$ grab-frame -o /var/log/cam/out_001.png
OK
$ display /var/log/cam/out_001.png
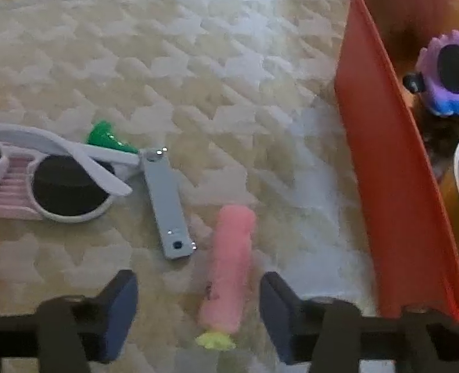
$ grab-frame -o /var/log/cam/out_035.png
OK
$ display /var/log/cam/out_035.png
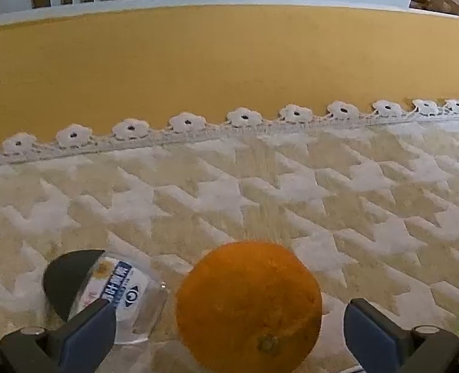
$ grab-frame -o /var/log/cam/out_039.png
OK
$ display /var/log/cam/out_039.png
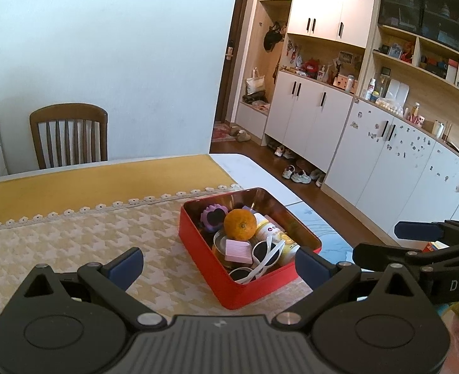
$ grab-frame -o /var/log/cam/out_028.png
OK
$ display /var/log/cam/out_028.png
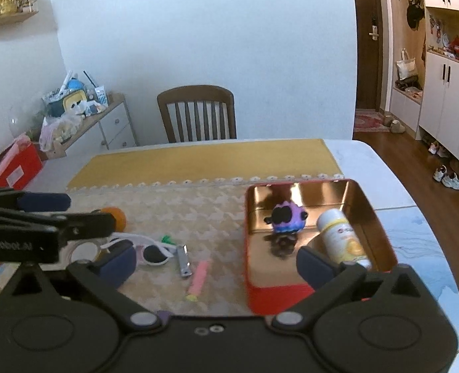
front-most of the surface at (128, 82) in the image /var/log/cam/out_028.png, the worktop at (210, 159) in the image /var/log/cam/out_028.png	The worktop at (210, 159) in the image /var/log/cam/out_028.png.
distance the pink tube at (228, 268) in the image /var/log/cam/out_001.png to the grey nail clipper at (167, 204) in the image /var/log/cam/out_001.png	4.3 cm.
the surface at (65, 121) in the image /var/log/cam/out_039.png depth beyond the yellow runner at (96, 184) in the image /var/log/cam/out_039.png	44.3 cm.
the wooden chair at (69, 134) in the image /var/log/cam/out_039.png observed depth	97.4 cm.
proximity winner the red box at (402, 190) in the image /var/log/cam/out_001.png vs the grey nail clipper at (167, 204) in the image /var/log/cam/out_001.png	The red box.
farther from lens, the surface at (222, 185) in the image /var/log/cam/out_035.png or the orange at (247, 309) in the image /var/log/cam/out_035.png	The surface at (222, 185) in the image /var/log/cam/out_035.png.
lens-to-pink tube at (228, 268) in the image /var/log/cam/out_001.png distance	16.6 cm.
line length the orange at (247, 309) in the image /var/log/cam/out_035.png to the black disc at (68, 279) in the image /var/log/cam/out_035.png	8.1 cm.
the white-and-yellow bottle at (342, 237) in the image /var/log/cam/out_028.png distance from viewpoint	28.5 cm.
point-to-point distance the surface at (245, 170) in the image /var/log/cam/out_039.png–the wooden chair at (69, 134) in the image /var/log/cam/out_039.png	93.1 cm.
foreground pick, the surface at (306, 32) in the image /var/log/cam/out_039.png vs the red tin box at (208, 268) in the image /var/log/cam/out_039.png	The red tin box at (208, 268) in the image /var/log/cam/out_039.png.
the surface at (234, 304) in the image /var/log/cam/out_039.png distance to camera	29.3 cm.
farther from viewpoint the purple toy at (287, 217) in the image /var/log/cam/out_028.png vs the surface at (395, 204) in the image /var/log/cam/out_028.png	The surface at (395, 204) in the image /var/log/cam/out_028.png.
